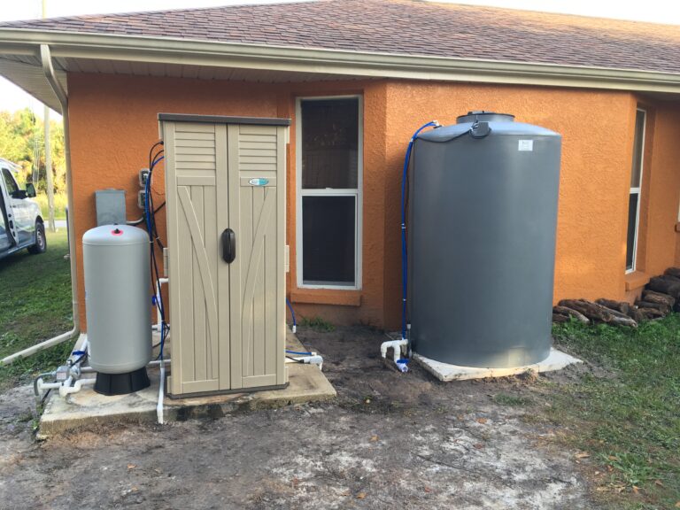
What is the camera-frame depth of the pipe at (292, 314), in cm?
520.0
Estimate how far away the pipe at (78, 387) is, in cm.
381.3
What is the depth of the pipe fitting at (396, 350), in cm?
486.1
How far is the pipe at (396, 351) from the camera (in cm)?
486.1
